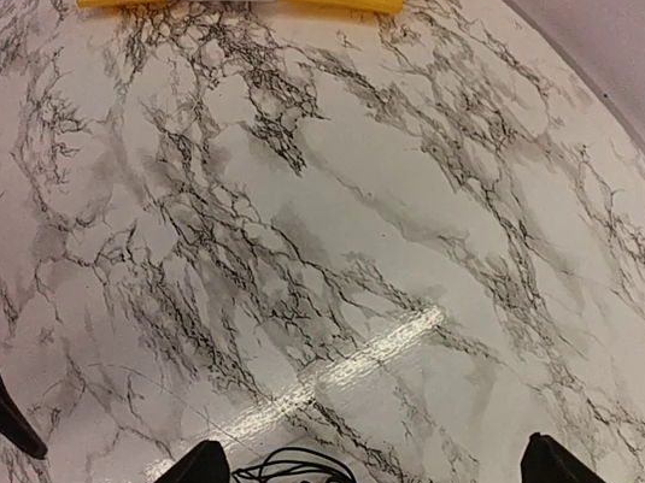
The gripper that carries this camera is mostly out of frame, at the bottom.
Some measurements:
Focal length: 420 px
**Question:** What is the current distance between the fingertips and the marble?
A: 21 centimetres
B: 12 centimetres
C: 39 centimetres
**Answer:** A

